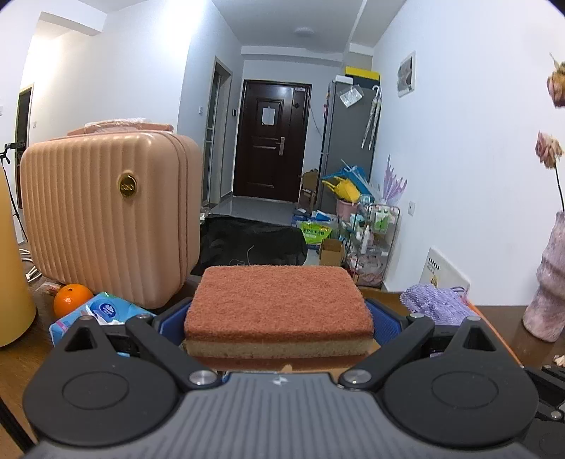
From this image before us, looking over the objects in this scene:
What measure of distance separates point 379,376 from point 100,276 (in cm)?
36.3

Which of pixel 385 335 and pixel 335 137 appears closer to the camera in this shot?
pixel 385 335

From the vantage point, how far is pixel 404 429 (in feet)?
0.129

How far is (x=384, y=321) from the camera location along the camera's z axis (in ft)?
0.373

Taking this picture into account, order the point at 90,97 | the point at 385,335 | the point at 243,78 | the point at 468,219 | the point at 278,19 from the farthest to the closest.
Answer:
the point at 243,78, the point at 278,19, the point at 90,97, the point at 468,219, the point at 385,335

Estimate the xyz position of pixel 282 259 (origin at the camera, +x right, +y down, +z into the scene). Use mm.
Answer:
(4, 98, 1104)

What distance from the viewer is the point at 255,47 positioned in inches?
140.25

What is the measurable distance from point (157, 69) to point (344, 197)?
2303 millimetres

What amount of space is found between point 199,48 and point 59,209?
9.299ft

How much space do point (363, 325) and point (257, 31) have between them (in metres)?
4.198

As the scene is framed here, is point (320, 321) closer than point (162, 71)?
Yes

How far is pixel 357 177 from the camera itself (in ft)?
6.956

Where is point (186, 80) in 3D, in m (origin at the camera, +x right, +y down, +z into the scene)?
(-0.940, -1.545, 2.183)

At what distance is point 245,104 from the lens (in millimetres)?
4169

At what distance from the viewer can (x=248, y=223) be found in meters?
1.160

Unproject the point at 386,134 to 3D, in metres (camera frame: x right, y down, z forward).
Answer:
(0.997, -0.960, 2.239)

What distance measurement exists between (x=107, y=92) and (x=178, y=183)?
9.703 feet

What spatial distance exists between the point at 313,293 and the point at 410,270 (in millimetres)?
1585

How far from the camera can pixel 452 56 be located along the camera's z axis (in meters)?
0.969

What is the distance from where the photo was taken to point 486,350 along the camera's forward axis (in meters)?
0.069

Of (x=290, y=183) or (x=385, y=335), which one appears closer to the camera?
(x=385, y=335)

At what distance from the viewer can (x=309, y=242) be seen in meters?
2.496

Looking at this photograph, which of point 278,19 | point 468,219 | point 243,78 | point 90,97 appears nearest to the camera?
point 468,219
